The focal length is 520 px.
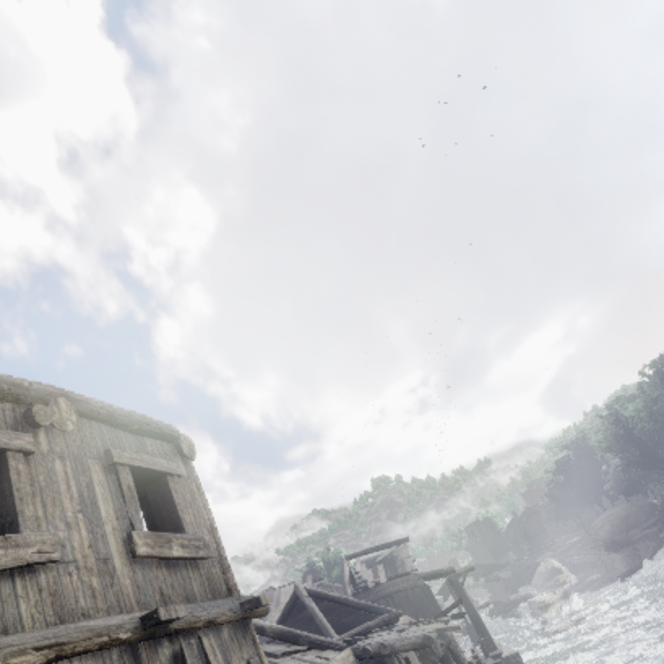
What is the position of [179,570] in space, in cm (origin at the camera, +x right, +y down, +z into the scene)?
(-191, 300, 613)

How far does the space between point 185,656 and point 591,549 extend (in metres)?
70.9

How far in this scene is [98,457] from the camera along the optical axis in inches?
242

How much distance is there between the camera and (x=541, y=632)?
1457 inches

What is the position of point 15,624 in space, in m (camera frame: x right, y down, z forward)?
(-2.65, 2.46, 4.03)

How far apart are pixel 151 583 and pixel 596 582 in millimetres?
55244

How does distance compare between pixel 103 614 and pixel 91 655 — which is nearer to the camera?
pixel 91 655

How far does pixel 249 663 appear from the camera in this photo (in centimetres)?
606

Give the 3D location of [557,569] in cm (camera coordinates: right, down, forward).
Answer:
(2247, 2394, 4996)

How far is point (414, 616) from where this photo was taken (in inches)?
1200

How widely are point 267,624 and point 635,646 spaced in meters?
19.7

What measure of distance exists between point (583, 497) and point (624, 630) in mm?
42426

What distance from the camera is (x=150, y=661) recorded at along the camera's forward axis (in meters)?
4.86

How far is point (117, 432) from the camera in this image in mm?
6788

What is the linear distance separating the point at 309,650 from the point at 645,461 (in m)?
43.5

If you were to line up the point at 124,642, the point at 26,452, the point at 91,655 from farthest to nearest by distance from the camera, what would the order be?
1. the point at 26,452
2. the point at 124,642
3. the point at 91,655

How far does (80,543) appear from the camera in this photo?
5.11 metres

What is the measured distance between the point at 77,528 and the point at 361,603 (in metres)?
21.5

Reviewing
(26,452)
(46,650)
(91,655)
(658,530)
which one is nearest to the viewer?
(46,650)

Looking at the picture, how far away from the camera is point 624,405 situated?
167 feet

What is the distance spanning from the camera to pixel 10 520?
15.3 feet

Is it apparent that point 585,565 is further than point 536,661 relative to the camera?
Yes

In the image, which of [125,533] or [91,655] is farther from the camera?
[125,533]
